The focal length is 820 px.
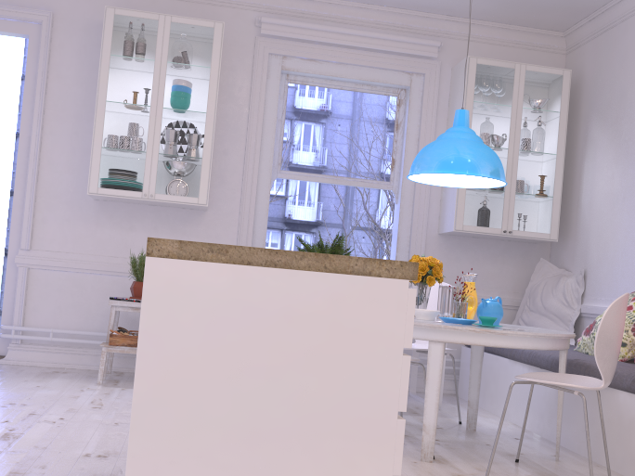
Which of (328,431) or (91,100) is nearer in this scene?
(328,431)

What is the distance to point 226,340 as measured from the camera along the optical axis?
194 cm

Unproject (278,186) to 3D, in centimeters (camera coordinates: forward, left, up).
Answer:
(963, 46, 59)

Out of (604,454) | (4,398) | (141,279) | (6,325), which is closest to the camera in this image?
(604,454)

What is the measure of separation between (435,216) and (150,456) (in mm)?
4776

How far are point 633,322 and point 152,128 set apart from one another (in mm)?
3378

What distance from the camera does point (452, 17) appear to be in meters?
6.45

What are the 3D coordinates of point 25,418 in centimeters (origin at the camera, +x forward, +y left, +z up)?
(396, 140, -87)

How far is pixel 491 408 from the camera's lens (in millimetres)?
5487

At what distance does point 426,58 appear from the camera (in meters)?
6.48

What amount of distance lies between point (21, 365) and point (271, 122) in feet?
8.33

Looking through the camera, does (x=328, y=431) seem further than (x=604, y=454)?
No

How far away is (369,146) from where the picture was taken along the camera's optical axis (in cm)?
654

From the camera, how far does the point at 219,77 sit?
585 centimetres

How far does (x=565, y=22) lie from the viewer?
20.8 ft

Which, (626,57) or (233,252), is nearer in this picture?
(233,252)

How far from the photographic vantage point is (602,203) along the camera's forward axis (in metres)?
5.80

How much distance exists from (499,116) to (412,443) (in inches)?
115

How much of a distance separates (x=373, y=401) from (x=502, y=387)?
3.57m

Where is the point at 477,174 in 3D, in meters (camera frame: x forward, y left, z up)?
(4.40, -0.86, 0.34)

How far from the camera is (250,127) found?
20.5ft

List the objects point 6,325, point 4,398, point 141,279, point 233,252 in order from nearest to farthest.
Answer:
1. point 233,252
2. point 4,398
3. point 141,279
4. point 6,325

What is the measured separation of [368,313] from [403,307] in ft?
0.29
